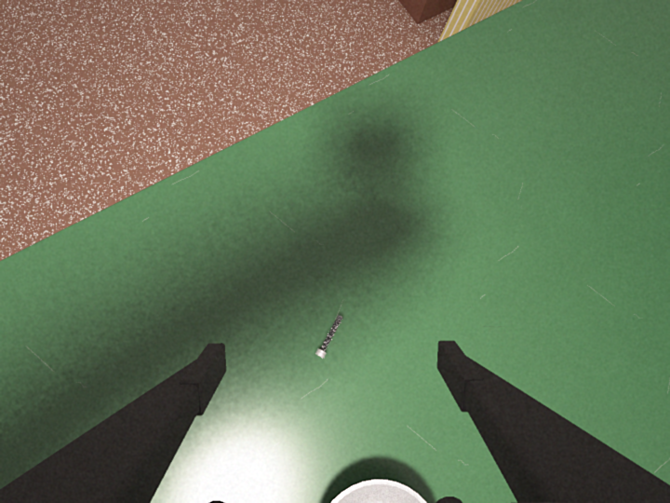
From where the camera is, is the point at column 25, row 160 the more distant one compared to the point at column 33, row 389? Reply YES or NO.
YES
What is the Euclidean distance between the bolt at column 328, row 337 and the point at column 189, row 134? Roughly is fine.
1.08 m
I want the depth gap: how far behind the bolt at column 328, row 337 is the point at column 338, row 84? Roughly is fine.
0.97 m
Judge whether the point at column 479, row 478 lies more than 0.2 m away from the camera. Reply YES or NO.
YES
